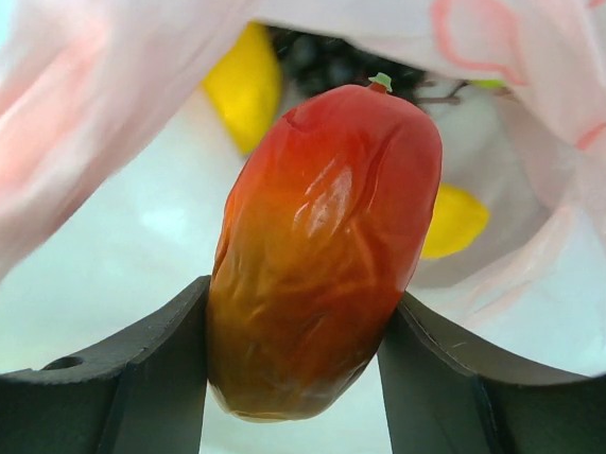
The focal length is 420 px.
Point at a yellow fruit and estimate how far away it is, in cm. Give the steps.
Position in the image: (243, 87)
Endpoints: (219, 62), (276, 109)
Size in the image = √((276 - 219)² + (109 - 62)²) = 74 px
True size ≈ 4.2 cm
Depth = focal length · true size / size in the image = 420 · 4.2 / 74 = 23.8 cm
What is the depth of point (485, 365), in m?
0.072
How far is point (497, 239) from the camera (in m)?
0.289
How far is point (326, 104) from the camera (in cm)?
11.5
